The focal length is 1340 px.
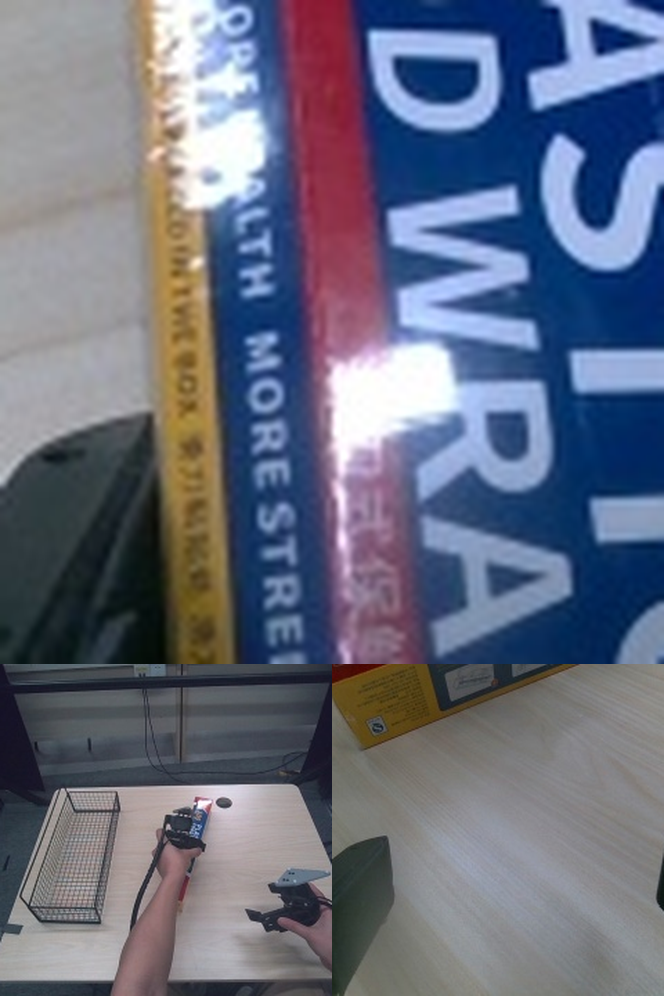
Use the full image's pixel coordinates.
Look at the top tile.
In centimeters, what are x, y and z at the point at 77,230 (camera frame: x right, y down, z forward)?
(-2.8, -1.1, 15.0)

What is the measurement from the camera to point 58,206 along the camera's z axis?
0.151 m

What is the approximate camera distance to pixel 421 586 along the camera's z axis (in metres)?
0.074

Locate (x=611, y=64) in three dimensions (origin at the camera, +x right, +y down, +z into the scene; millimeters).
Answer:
(18, -17, 88)

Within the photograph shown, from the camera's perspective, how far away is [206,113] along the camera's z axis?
0.084m

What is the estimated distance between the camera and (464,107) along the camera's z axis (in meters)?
0.085

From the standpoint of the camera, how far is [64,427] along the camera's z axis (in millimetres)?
143

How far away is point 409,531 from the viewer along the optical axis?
7.5 cm

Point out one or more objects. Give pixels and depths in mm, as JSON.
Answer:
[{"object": "plastic wrap box", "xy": [525, 402], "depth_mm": 79}]

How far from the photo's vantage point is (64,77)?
0.512 ft

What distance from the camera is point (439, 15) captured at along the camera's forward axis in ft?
0.286
